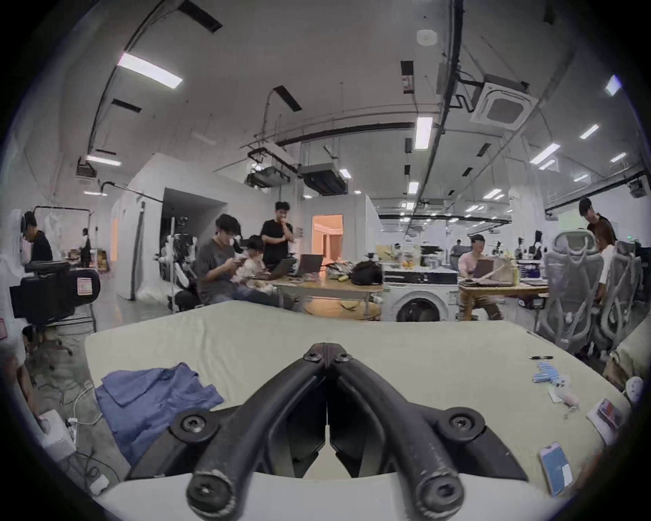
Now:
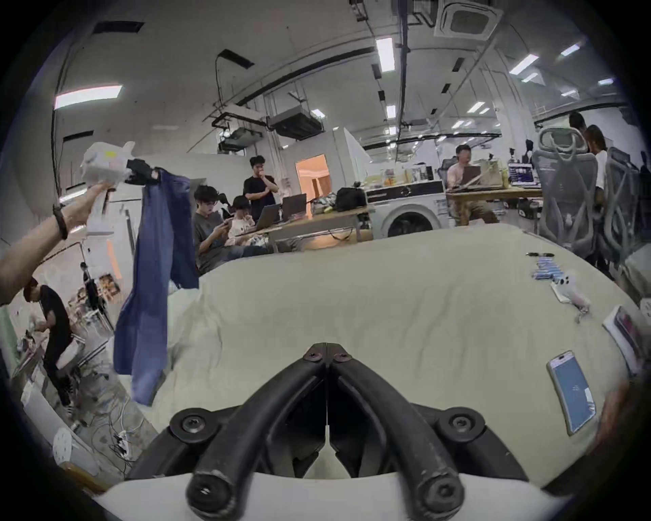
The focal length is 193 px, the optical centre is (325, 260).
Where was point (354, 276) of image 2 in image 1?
[370, 362]
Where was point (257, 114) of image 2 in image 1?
[291, 159]
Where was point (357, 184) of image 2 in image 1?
[371, 255]
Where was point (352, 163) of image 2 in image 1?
[365, 229]
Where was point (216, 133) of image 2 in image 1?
[248, 163]
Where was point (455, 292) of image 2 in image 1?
[466, 393]
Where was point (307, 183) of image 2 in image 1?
[318, 237]
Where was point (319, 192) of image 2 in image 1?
[327, 248]
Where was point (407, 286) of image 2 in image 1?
[423, 383]
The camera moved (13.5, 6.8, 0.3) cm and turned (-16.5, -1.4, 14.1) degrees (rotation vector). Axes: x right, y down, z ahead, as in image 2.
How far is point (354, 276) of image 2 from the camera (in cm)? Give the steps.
In image 1: (370, 362)
Lens distortion: too large to triangulate
Depth by eye: about 66.7 cm
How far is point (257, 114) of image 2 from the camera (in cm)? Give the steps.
In image 1: (291, 159)
Lens distortion: too large to triangulate
Depth by eye: about 371.2 cm
